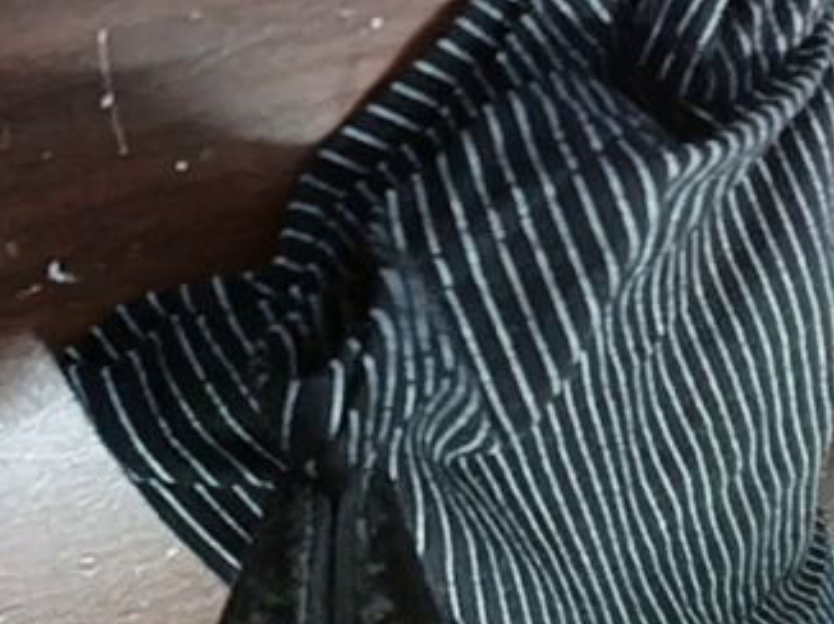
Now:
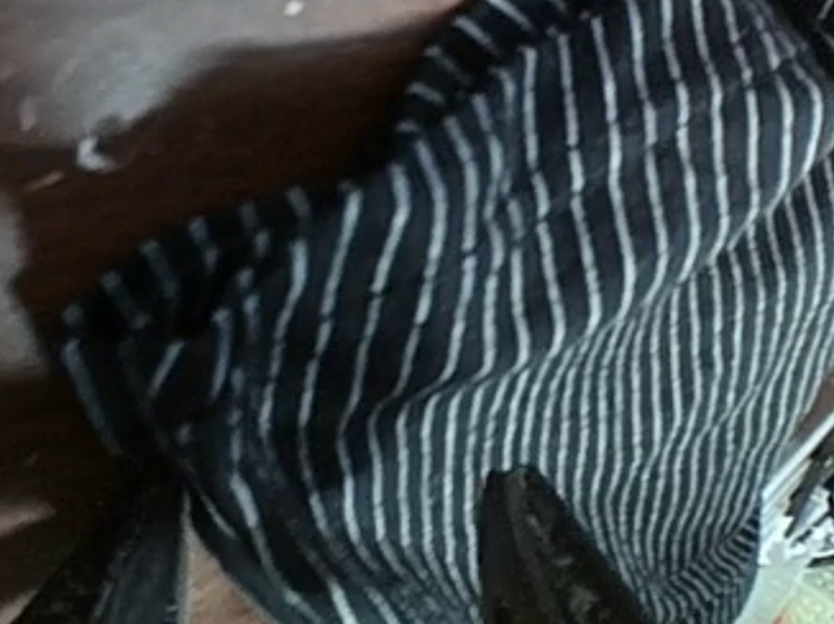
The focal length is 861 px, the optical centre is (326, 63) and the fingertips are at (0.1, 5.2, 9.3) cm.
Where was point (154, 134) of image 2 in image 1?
[98, 256]
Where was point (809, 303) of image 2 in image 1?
[777, 341]
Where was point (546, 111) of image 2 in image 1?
[411, 234]
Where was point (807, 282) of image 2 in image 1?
[765, 323]
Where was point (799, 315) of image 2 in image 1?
[772, 355]
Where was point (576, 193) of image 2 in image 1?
[448, 287]
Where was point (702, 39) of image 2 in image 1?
[531, 146]
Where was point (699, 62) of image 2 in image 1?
[530, 165]
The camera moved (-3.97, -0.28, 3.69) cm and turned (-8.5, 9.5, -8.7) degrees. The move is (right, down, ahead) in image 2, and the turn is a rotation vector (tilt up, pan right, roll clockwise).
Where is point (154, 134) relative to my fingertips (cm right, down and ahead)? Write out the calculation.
In image 1: (98, 256)
Lens distortion: small
With the camera's turn undone = (98, 256) rotated by (8.5, -9.5, 8.7) degrees = (-75, 84)
Shift in x = -75 - 154 = -229 px
Pixels from centre = -75 - 326 = -401 px
Depth = (focal length * move right - pixels from centre * move ahead) / shift = (861 * (-3.97) - (-401) * 3.69) / (-229) = (-3418.17 - (-1479.69)) / (-229) = -1938.48 / (-229) = 8.5 cm
Right of the camera = (x - centre x) * depth / focal length = (154 - 326) * 8.5 / 861 = -1.7 cm
Down from the camera = (y - centre y) * depth / focal length = (134 - 63) * 8.5 / 861 = 0.7 cm
Offset = (right, down, depth) - fingertips = (-1.7, 0.7, 8.5) - (0.1, 5.2, 9.3) = (-1.8, -4.5, -0.8) cm
If I closed now, would that point be between the fingertips? no
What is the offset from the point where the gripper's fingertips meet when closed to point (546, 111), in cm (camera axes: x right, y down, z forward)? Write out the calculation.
In image 1: (411, 234)
Lens distortion: small
With the camera's turn undone = (411, 234) rotated by (8.5, -9.5, 8.7) degrees = (251, 104)
Shift in x = 251 - 546 = -295 px
Pixels from centre = 251 - 326 = -75 px
Depth = (focal length * move right - pixels from centre * move ahead) / shift = (861 * (-3.97) - (-75) * 3.69) / (-295) = (-3418.17 - (-276.75)) / (-295) = -3141.42 / (-295) = 10.6 cm
Right of the camera = (x - centre x) * depth / focal length = (546 - 326) * 10.6 / 861 = 2.7 cm
Down from the camera = (y - centre y) * depth / focal length = (111 - 63) * 10.6 / 861 = 0.6 cm
Offset = (right, down, depth) - fingertips = (2.7, 0.6, 10.6) - (0.1, 5.2, 9.3) = (2.6, -4.6, 1.3) cm
If I closed now, would that point be between the fingertips? no
